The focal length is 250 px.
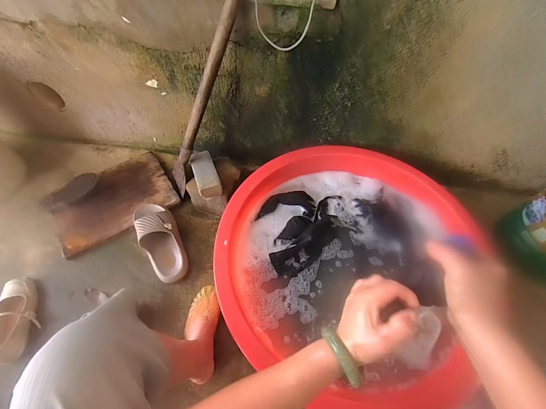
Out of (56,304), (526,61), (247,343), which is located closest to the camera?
(247,343)

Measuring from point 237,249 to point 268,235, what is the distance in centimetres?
9.7

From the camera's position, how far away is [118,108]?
0.849 meters

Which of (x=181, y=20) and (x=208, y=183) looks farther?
(x=208, y=183)

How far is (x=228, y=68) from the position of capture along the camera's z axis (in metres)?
0.679

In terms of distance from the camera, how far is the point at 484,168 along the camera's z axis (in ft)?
2.764

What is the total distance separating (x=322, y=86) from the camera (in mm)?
685

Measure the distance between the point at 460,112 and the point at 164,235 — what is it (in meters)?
0.915

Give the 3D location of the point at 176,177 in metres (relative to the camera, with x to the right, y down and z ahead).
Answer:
(-0.351, -0.099, 0.904)

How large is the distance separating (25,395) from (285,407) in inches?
10.26

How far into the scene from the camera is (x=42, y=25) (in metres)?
0.646

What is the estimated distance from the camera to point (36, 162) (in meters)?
0.901

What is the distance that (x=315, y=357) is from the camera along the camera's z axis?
0.974 feet

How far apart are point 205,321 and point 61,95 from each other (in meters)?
0.871

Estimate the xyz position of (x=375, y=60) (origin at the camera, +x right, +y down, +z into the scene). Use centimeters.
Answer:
(25.2, -35.5, 61.5)

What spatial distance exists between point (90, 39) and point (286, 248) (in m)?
0.767

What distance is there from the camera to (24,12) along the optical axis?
626 millimetres

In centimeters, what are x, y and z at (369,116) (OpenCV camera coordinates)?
(28.8, -26.3, 74.1)

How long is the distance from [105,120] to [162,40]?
16.61 inches

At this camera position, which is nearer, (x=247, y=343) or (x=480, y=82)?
(x=247, y=343)

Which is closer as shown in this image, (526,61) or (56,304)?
(526,61)

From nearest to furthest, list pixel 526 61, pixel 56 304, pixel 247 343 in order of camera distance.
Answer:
pixel 247 343 → pixel 526 61 → pixel 56 304

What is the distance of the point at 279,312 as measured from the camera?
1.959 feet
